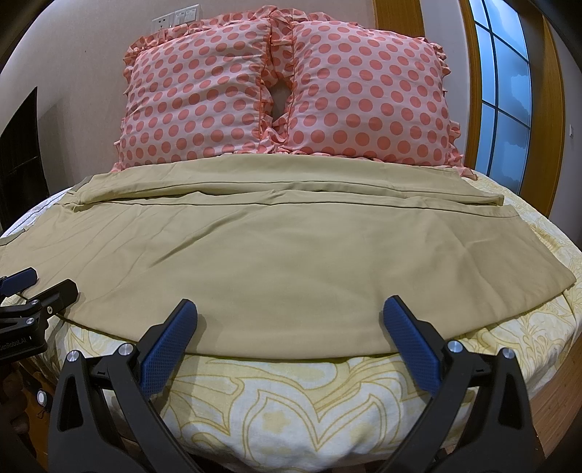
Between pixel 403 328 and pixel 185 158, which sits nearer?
pixel 403 328

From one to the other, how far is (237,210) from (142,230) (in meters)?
0.102

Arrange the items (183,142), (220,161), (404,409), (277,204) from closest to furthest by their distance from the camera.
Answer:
(404,409) → (277,204) → (220,161) → (183,142)

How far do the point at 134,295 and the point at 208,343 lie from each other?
6.4cm

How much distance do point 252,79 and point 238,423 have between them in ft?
1.841

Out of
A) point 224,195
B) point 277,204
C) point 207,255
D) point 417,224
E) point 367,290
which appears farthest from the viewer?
point 224,195

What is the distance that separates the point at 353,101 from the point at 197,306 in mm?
436

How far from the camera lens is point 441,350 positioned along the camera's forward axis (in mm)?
62

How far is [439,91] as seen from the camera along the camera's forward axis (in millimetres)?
345

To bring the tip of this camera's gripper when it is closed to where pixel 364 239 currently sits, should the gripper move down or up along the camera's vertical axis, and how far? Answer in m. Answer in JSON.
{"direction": "up", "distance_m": 0.036}

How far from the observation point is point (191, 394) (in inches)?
2.94

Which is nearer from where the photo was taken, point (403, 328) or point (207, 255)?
point (403, 328)

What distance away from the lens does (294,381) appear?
0.277 feet

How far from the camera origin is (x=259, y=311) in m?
0.118

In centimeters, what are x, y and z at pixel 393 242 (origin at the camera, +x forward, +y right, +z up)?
(16.3, 8.0, -0.4)

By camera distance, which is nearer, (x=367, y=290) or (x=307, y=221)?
(x=367, y=290)

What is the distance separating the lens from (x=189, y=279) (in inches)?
5.45

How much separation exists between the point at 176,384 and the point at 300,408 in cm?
5.7

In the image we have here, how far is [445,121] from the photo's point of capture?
362 mm

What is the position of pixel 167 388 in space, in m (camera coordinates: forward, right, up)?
(0.075, -0.057, -0.070)

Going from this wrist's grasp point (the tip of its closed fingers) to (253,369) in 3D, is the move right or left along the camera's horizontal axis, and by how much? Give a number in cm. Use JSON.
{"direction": "left", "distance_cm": 1.8}

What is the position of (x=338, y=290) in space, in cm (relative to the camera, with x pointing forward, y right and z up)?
(12.7, 2.8, -3.1)

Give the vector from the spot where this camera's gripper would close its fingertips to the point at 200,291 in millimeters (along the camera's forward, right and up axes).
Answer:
(0, -58, 3)

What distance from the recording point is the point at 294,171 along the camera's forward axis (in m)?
0.310

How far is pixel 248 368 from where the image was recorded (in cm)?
9.0

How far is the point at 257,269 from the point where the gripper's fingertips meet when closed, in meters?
0.035

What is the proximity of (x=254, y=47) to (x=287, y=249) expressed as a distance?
51.6cm
